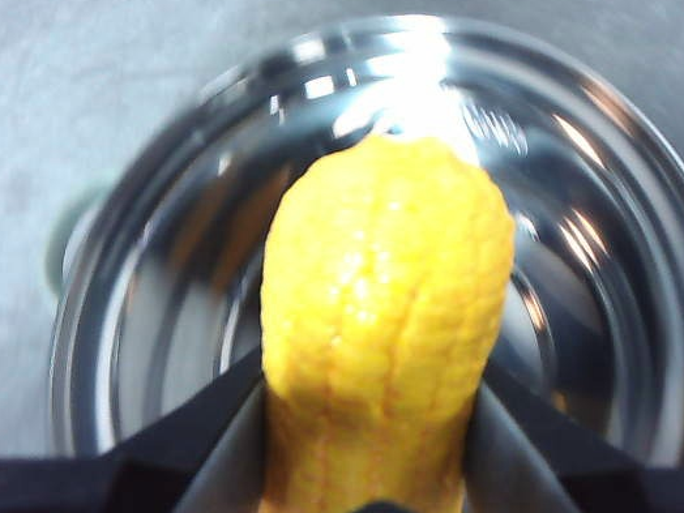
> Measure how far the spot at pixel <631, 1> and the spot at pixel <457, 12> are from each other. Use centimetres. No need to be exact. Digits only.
11
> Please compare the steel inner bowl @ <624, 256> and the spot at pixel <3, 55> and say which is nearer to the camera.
steel inner bowl @ <624, 256>
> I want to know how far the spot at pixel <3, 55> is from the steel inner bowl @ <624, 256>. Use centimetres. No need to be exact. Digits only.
54
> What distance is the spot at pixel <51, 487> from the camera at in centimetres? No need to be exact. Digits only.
6
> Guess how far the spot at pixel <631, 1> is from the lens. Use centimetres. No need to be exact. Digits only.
34
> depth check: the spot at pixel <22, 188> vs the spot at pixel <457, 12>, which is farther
spot at pixel <22, 188>
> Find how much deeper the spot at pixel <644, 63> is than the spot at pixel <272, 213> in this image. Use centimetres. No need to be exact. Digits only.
5
